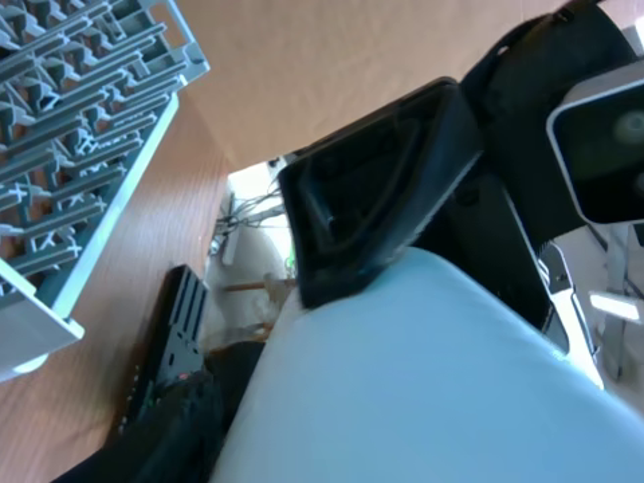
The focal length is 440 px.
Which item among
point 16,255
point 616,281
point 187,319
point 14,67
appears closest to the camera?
point 14,67

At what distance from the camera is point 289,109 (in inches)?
33.24

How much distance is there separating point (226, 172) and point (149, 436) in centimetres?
84.5

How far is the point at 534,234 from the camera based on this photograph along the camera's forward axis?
0.522ft

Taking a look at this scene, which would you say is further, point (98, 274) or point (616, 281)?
point (616, 281)

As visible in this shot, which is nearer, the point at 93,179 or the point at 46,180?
the point at 46,180

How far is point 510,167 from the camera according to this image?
6.09 inches

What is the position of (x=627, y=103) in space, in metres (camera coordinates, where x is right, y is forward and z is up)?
(0.088, 0.127, 0.040)

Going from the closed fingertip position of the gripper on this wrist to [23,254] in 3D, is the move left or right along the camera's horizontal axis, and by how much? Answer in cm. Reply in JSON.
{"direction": "left", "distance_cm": 25.1}

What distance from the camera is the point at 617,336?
165.20 inches

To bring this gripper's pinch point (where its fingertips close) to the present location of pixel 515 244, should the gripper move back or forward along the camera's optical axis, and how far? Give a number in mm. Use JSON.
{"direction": "forward", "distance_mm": 55}

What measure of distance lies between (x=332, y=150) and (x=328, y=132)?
2.495ft

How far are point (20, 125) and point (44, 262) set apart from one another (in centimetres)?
16.5

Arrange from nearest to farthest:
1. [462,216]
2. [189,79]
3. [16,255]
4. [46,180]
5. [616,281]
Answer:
[462,216] → [16,255] → [46,180] → [189,79] → [616,281]

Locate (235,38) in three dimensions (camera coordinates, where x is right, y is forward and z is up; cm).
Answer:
(-15.2, 75.7, 35.6)

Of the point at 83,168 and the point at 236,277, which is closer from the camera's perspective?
the point at 83,168

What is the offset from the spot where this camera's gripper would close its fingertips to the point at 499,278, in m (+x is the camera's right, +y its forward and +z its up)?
(0.067, 0.061, 0.021)

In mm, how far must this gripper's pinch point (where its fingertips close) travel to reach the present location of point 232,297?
2721

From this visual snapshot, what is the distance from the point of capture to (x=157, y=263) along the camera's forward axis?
1.841 feet

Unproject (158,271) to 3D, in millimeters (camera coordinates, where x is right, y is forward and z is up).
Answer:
(-212, 559, -39)

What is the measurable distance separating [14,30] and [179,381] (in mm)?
402

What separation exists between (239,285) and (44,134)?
250.7 centimetres

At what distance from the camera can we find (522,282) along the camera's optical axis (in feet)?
0.503

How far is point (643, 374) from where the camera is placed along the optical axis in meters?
4.054

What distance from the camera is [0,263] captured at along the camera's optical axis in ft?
0.791

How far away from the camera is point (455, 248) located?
15.7 cm

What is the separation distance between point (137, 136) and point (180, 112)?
26.9cm
